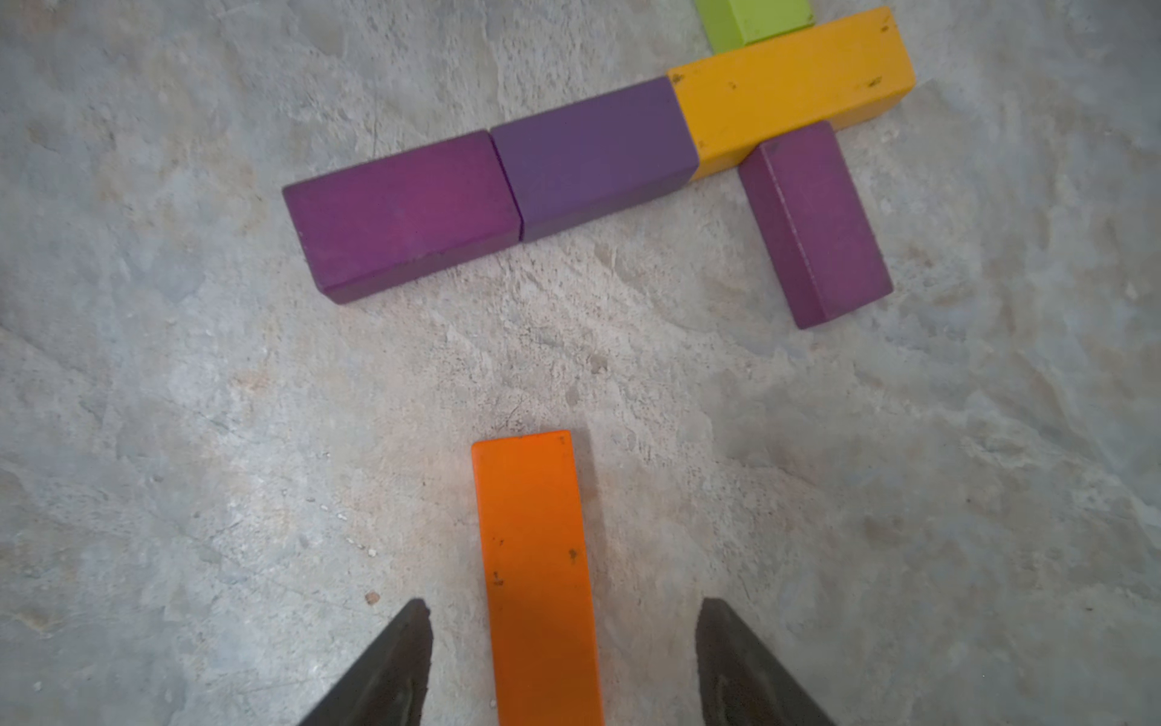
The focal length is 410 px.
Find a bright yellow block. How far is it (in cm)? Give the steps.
Pixel: (836, 71)
Opposite edges: (775, 38), (803, 126)
Size in the image = sqrt((803 - 775)^2 + (126 - 38)^2) = 92 px
Physical size: about 3.1 cm
Depth = focal length * physical size / size in the image = 410 * 3.1 / 92 = 13.8 cm
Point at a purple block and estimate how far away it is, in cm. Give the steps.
Pixel: (405, 215)
Opposite edges: (303, 249), (505, 180)
Size in the image = sqrt((505 - 303)^2 + (249 - 180)^2) = 213 px
Physical size: about 6.0 cm
Depth = focal length * physical size / size in the image = 410 * 6.0 / 213 = 11.5 cm
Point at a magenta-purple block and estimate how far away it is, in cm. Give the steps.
Pixel: (796, 175)
Opposite edges: (780, 137), (847, 312)
Size in the image = sqrt((847 - 780)^2 + (312 - 137)^2) = 187 px
Physical size: about 6.2 cm
Depth = focal length * physical size / size in the image = 410 * 6.2 / 187 = 13.6 cm
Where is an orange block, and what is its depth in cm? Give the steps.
Pixel: (526, 467)
Opposite edges: (486, 587), (589, 577)
Size in the image = sqrt((589 - 486)^2 + (587 - 577)^2) = 103 px
Physical size: about 2.9 cm
Depth = focal length * physical size / size in the image = 410 * 2.9 / 103 = 11.5 cm
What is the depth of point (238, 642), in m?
0.116
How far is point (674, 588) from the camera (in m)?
0.137
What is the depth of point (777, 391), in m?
0.150
